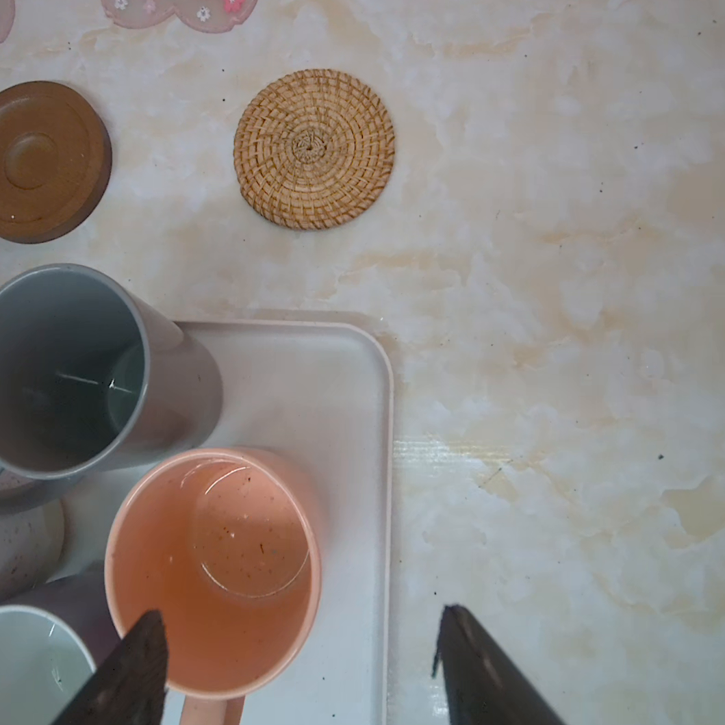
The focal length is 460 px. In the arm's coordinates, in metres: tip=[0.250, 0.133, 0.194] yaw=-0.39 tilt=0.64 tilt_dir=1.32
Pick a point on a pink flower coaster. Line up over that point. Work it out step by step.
Pink flower coaster: at (207, 11)
Going straight down, the gripper lands at: (320, 549)
Offset right in the picture ≈ -0.083 m
Offset up in the picture ≈ 0.329 m
Picture right, in the arm's axes = (cos(yaw), sin(yaw)) = (cos(-0.39), sin(-0.39)) = (0.925, -0.380)
Picture up, in the arm's axes = (-sin(yaw), cos(yaw)) = (0.380, 0.925)
Move = offset right * picture right + offset up * picture up = -0.083 * (0.925, -0.380) + 0.329 * (0.380, 0.925) = (0.048, 0.336) m
Goal = tip + move = (0.250, 0.133) + (0.048, 0.336) = (0.298, 0.469) m
Distance to move = sqrt(0.048^2 + 0.336^2) = 0.339 m
Already lined up (within 0.02 m)? 0.339 >= 0.02, so no
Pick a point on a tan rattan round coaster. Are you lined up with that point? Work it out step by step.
Tan rattan round coaster: at (316, 137)
Going straight down, the gripper lands at: (320, 549)
Offset right in the picture ≈ -0.006 m
Offset up in the picture ≈ 0.229 m
Picture right, in the arm's axes = (cos(yaw), sin(yaw)) = (cos(-0.39), sin(-0.39)) = (0.925, -0.380)
Picture up, in the arm's axes = (-sin(yaw), cos(yaw)) = (0.380, 0.925)
Move = offset right * picture right + offset up * picture up = -0.006 * (0.925, -0.380) + 0.229 * (0.380, 0.925) = (0.081, 0.214) m
Goal = tip + move = (0.250, 0.133) + (0.081, 0.214) = (0.331, 0.347) m
Distance to move = sqrt(0.081^2 + 0.214^2) = 0.229 m
Lined up (within 0.02 m)? 0.229 >= 0.02, so no
